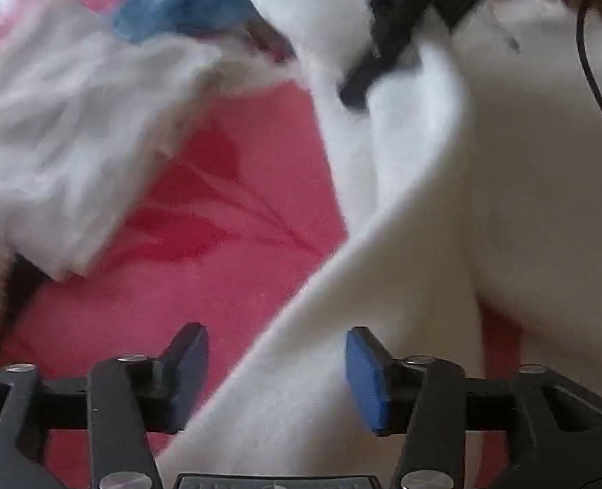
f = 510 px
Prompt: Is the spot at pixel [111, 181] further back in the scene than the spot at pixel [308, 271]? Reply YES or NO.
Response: YES

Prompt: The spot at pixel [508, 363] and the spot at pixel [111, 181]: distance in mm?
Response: It's about 264 millimetres.

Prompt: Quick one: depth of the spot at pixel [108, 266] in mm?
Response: The camera is 306 millimetres from the spot at pixel [108, 266].

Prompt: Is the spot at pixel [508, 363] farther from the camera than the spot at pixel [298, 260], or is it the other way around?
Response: The spot at pixel [298, 260], I'd say.

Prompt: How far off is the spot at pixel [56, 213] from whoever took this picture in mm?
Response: Close to 317 millimetres.

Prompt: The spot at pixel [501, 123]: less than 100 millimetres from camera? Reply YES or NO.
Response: NO

